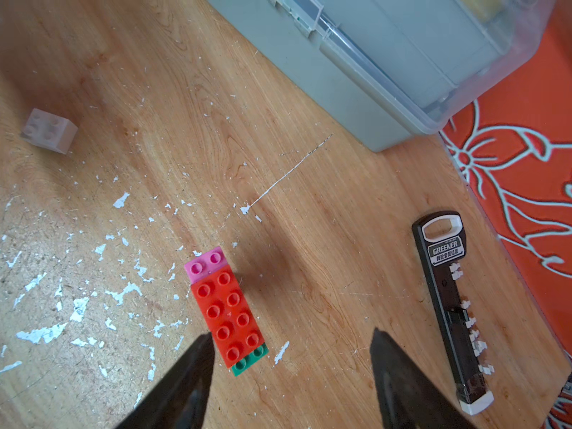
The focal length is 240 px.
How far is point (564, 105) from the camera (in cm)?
31.5
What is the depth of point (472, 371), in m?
0.36
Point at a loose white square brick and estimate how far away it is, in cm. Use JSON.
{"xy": [49, 131], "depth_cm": 25.2}
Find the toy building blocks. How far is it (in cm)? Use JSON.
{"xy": [227, 315], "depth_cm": 18.2}
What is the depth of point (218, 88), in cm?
33.2
